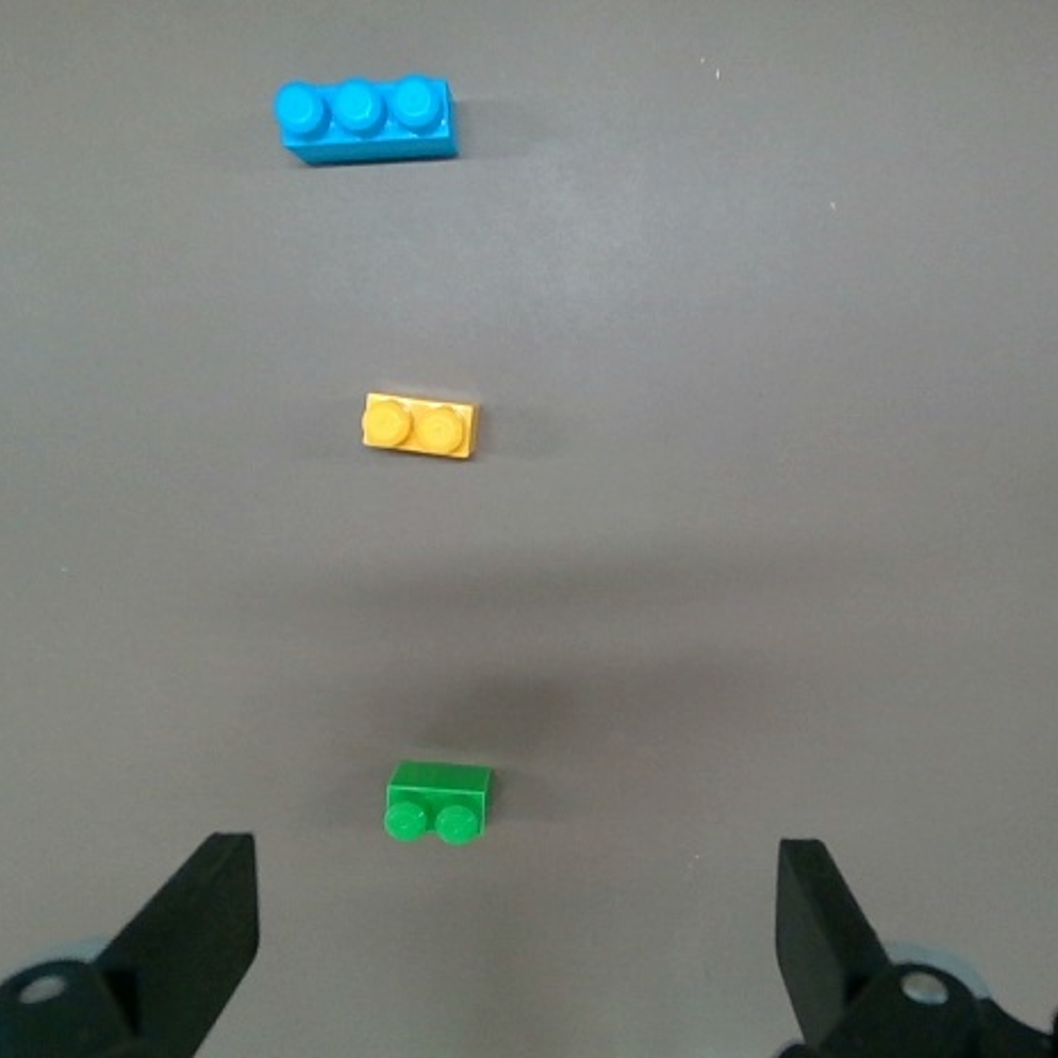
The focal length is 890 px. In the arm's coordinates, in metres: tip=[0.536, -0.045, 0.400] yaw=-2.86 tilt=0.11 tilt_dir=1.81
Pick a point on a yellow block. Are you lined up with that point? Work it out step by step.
Yellow block: pixel (401, 422)
Where the gripper would land: (564, 495)
Error right in the image: about -0.094 m
Error up in the image: about 0.051 m
Image right, in the arm's axes = (cos(yaw), sin(yaw)) = (cos(-2.86), sin(-2.86)) = (-0.961, -0.278)
Image up, in the arm's axes = (-sin(yaw), cos(yaw)) = (0.278, -0.961)
Move = error right * image right + error up * image up = -0.094 * (-0.961, -0.278) + 0.051 * (0.278, -0.961) = (0.105, -0.023) m
New position = tip + move = (0.536, -0.045) + (0.105, -0.023) = (0.641, -0.068) m
Length of the move = sqrt(0.105^2 + (-0.023)^2) = 0.107 m
Lined up (within 0.02 m)? 0.107 >= 0.02, so no
